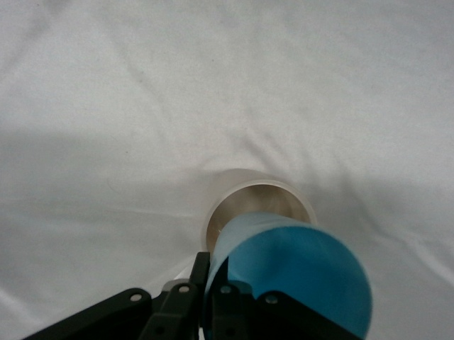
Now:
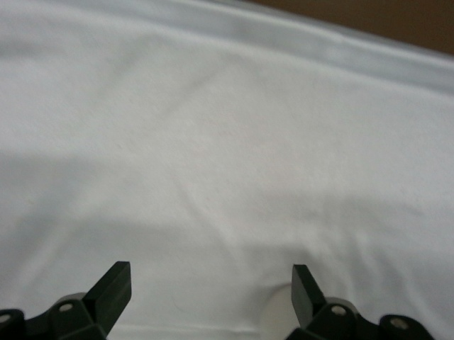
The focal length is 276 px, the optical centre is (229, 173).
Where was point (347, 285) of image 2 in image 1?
[290, 174]
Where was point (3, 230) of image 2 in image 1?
out of view
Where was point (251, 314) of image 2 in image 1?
[190, 200]
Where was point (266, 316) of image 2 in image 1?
[206, 202]
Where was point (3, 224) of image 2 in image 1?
out of view
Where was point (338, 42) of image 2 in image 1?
out of view
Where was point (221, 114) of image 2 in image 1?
out of view
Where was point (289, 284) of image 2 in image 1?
[230, 170]
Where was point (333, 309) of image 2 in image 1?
on the gripper
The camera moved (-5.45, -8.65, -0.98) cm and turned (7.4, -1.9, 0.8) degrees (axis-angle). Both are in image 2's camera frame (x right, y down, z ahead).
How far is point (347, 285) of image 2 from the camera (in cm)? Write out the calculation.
Same point in image 1: (290, 174)
Lens distortion: small
Corrected for the turn = (290, 174) rotated by (-7.4, 1.9, -0.8) degrees = (301, 209)
Disparity in y = 209 - 285 = -76 px
Pixels from centre = 209 - 173 = 36 px
Depth = (focal length * move down - pixels from centre * move ahead) / disparity = (276 * (-8.65) - 36 * (-0.98)) / (-76) = (-2387.4 - (-35.28)) / (-76) = -2352.12 / (-76) = 30.9 cm
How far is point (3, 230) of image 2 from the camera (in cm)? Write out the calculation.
Same point in image 1: out of view, so can't triangulate
Depth by eye ≈ 26.5 cm
